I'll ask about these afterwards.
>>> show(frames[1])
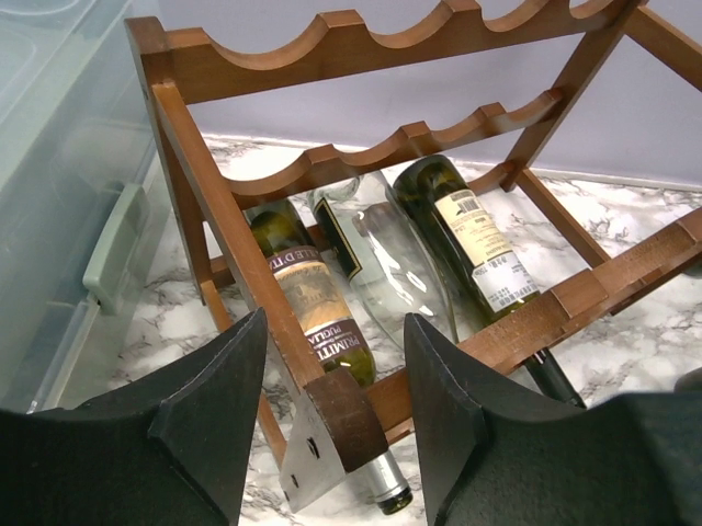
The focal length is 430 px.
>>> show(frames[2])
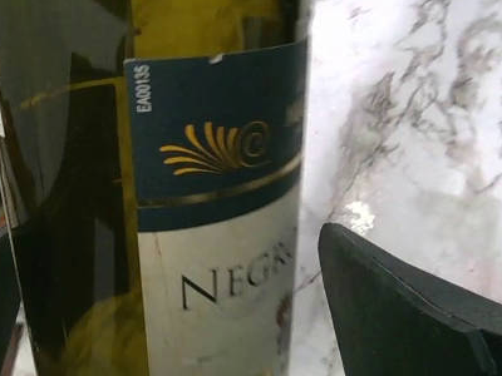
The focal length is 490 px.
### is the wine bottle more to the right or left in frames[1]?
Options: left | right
right

